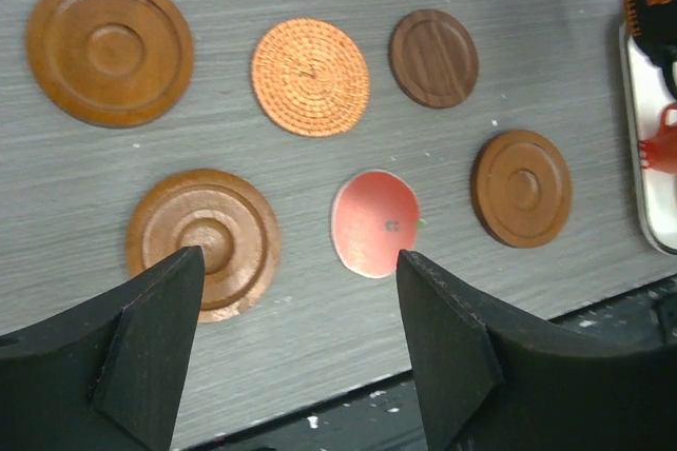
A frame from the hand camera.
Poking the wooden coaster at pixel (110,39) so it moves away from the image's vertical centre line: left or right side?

right

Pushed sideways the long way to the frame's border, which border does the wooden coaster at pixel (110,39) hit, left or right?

right

